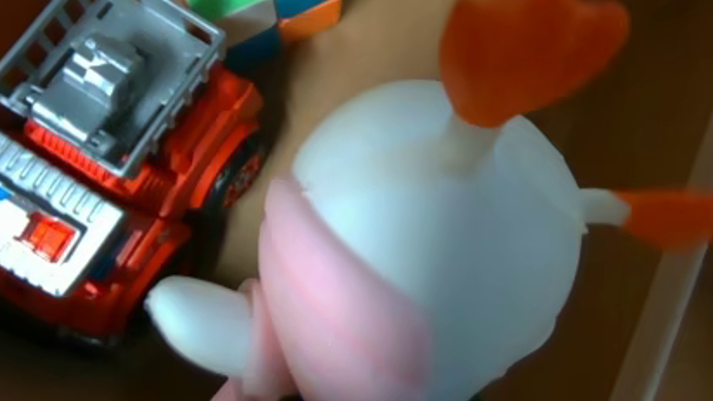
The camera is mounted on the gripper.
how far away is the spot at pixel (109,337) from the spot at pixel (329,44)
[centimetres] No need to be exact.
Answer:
My estimate is 13 centimetres.
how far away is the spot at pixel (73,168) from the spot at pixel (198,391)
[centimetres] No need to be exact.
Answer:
My estimate is 9 centimetres.
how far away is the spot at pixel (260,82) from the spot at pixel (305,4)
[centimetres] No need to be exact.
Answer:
My estimate is 4 centimetres.
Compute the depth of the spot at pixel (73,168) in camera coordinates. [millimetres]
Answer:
143 millimetres from the camera.
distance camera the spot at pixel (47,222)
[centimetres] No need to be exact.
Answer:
Close to 14 centimetres.
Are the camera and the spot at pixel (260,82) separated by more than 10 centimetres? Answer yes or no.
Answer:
yes
